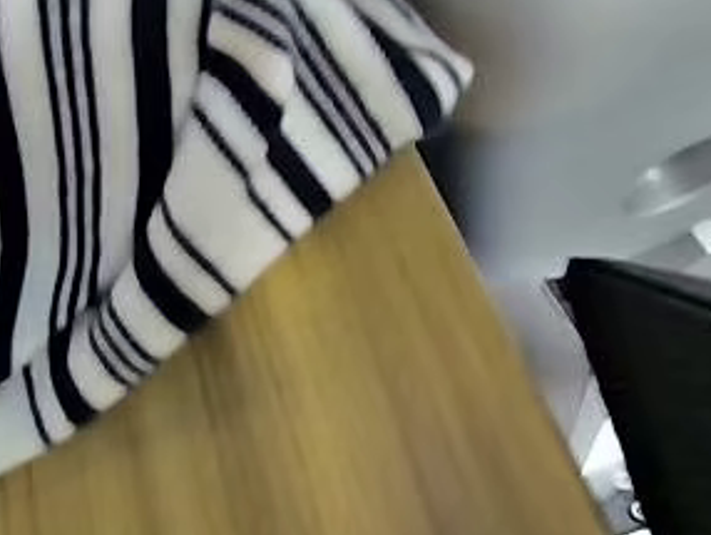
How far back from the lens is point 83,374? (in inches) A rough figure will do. 4 inches
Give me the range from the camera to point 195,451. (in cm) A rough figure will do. 10 centimeters
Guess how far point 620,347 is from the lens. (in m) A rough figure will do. 0.09 meters
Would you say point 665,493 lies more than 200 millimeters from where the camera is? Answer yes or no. No
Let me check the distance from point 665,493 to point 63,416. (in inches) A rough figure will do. 3 inches
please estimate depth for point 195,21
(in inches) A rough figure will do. 4 inches
